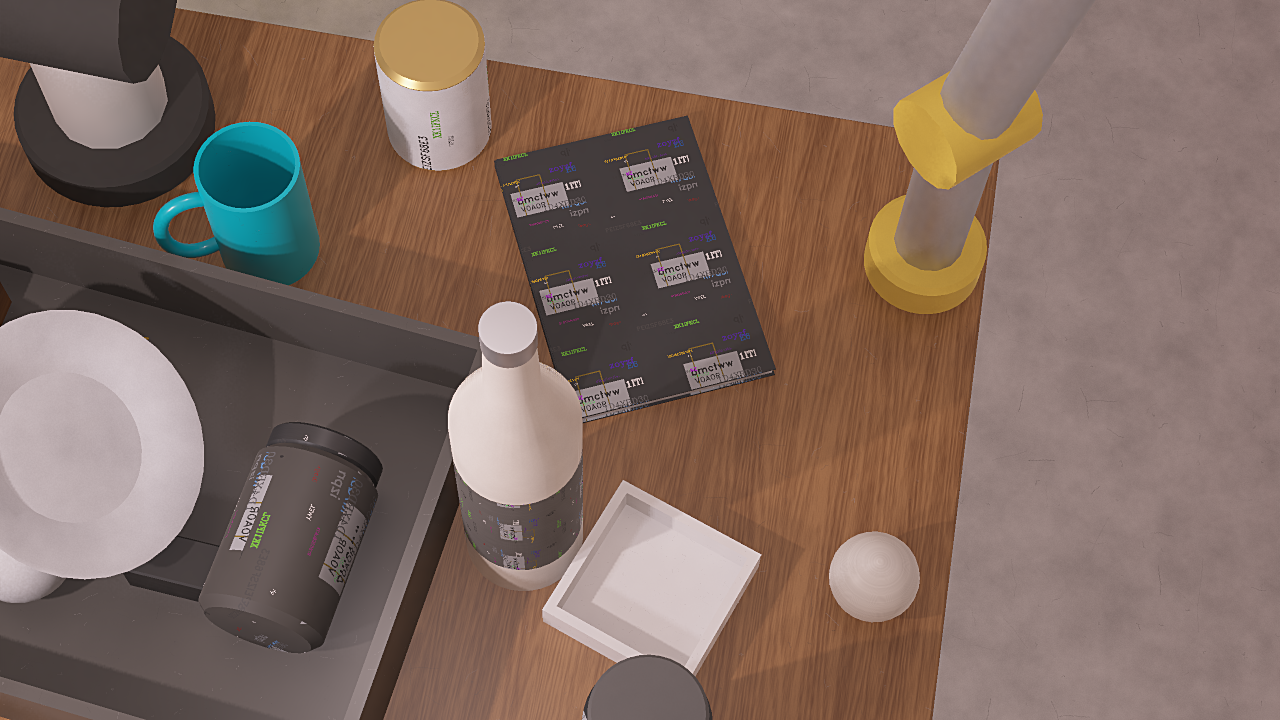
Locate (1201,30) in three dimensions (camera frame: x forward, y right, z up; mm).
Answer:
(2318, 658, 386)

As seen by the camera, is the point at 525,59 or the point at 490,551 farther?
the point at 525,59

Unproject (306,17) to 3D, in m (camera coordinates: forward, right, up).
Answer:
(2.296, -0.387, 0.397)

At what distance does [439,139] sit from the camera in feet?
4.461

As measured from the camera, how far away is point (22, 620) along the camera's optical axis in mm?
1248

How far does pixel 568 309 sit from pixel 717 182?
0.491 feet

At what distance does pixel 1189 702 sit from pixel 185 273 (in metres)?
1.153

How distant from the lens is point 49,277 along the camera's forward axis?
135.3 cm

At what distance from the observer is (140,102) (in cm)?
133.8

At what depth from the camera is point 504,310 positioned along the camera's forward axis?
1.017 m

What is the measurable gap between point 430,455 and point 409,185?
20.9 centimetres

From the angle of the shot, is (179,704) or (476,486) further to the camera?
(179,704)

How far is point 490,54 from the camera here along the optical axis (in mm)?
2280

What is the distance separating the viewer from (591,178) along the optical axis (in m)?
1.391

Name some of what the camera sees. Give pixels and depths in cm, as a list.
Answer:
- can (434, 83): 130.4 cm
- book (633, 268): 136.0 cm

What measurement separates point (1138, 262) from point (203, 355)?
120.2 cm

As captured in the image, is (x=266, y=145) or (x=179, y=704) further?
(x=266, y=145)

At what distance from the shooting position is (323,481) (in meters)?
1.211
